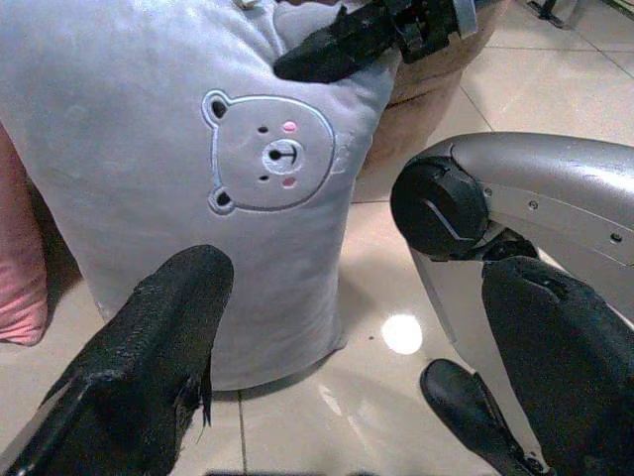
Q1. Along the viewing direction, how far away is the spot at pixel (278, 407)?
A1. 21.1 inches

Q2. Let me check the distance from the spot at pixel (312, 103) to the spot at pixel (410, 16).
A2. 3.1 inches

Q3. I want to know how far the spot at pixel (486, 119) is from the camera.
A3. 36.0 inches

